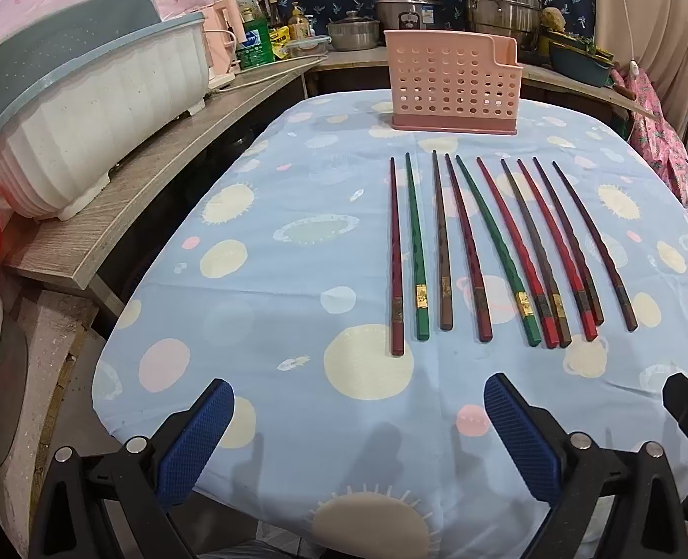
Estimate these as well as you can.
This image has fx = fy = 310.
distance from camera to the pink perforated utensil holder at column 451, row 82 in inches?
12.6
distance from camera to the wooden shelf at column 156, row 184 in inches?
10.8
distance from camera to the blue patterned tablecloth at column 276, row 284 in inches?
9.1
distance from camera to the spot at pixel column 158, row 178 in inches?
10.8
distance from camera to the spot at pixel column 475, row 121 in inches?
14.1
distance from camera to the spot at pixel column 231, row 496 in inches?
5.3
the spot at pixel column 225, row 101 further than 39 inches from cam
Write 1 for yes and 0 for no.
0
Tell me which of the spot at pixel column 500, row 504 and the spot at pixel column 368, row 345 is more distant from the lens.
spot at pixel column 368, row 345
